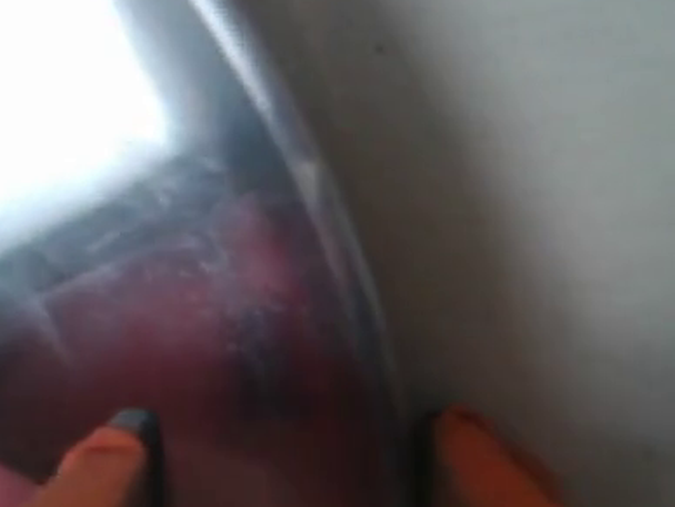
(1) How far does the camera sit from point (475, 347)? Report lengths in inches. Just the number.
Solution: 4.2
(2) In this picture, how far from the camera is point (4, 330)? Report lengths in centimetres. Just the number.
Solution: 12.5
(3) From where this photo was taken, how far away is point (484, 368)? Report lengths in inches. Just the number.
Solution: 4.3
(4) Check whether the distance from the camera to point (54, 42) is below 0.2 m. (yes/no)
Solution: Yes
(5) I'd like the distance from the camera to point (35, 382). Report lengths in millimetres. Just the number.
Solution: 126
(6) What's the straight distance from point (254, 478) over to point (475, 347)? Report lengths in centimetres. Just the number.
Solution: 3.6
